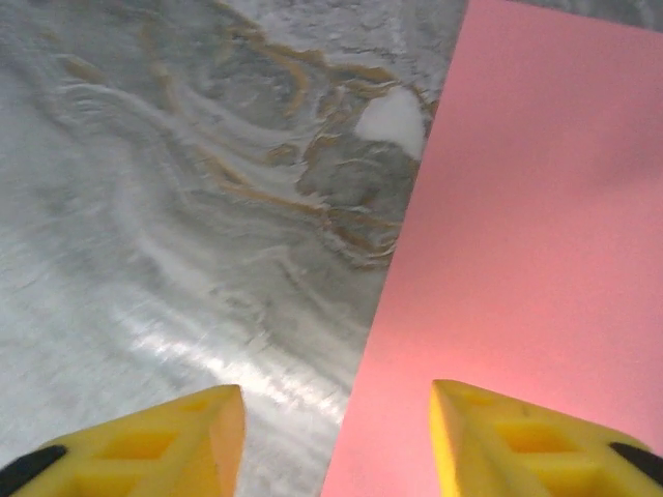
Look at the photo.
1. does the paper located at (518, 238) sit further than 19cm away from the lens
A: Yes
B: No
B
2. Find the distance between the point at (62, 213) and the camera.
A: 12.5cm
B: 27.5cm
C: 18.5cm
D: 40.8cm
A
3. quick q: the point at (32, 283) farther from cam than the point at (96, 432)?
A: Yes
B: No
A
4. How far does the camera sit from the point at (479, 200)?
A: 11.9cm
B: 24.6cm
A
